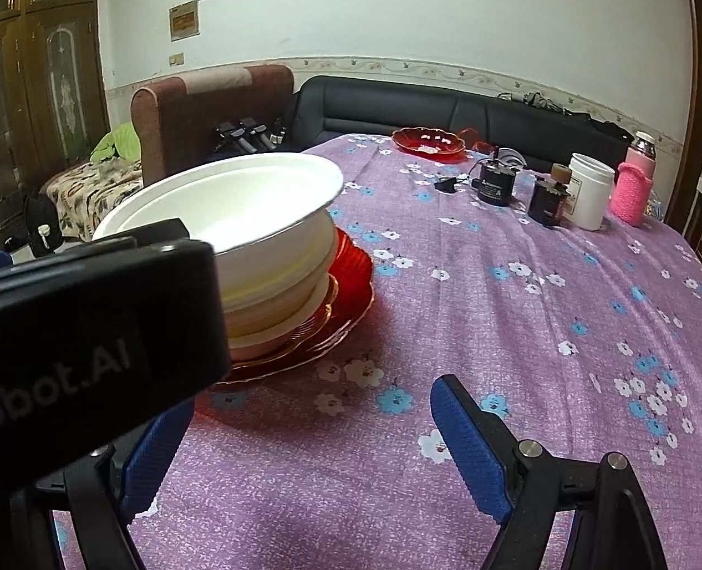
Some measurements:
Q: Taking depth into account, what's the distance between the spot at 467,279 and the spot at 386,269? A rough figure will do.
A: 0.08 meters
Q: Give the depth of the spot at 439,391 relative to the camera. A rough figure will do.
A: 0.11 meters
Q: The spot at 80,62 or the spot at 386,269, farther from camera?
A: The spot at 80,62
